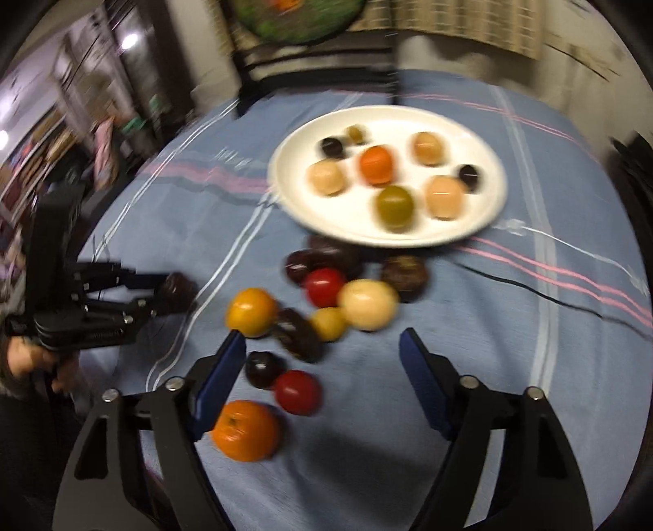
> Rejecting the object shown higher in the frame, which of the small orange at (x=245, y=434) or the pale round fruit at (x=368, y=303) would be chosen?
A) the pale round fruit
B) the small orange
B
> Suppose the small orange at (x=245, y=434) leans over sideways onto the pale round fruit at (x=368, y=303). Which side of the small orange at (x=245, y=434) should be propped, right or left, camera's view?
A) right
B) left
A
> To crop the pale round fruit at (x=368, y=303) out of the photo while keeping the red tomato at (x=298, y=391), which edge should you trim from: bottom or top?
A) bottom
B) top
B
